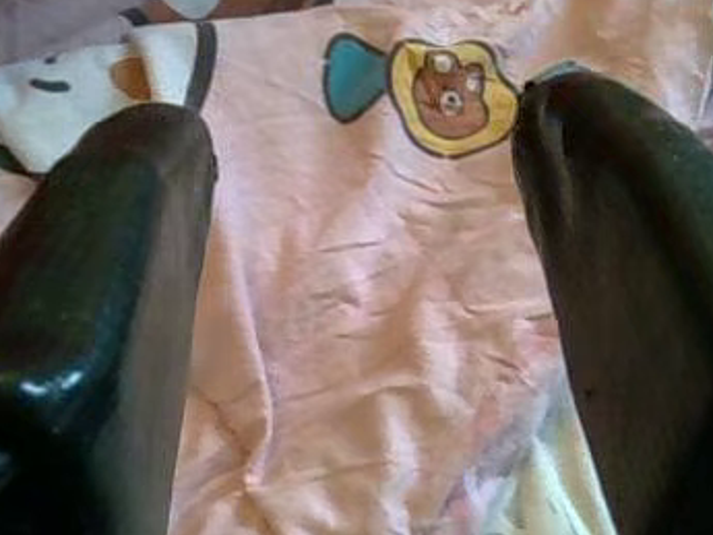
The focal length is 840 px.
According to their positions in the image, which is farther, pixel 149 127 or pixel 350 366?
pixel 350 366

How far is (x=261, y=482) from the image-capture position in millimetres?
327

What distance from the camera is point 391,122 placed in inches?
16.07

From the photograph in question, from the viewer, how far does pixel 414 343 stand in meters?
0.35

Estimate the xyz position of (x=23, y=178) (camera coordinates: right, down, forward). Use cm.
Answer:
(-14.4, -3.8, 35.4)

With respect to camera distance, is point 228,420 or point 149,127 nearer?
point 149,127

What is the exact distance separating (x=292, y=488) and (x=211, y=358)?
0.07 meters

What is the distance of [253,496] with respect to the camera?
325 millimetres

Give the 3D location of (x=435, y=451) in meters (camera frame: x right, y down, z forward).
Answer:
(0.030, 0.071, 0.322)

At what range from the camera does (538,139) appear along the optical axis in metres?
0.09

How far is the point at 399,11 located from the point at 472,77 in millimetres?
54

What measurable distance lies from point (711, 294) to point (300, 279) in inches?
12.26

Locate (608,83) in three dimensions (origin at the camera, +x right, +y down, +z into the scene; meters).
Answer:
(0.026, -0.019, 0.086)

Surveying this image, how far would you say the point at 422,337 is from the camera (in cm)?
34.8

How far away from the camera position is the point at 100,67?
0.38 metres

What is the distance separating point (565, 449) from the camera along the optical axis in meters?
0.37

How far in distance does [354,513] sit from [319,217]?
0.14 meters

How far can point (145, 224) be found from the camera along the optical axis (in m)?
0.07

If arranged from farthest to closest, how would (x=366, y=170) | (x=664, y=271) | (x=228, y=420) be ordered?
(x=366, y=170)
(x=228, y=420)
(x=664, y=271)

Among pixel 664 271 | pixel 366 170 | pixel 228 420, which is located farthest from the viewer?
pixel 366 170

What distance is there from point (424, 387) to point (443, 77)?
170mm

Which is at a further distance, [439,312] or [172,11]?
[172,11]

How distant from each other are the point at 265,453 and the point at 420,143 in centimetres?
16.7
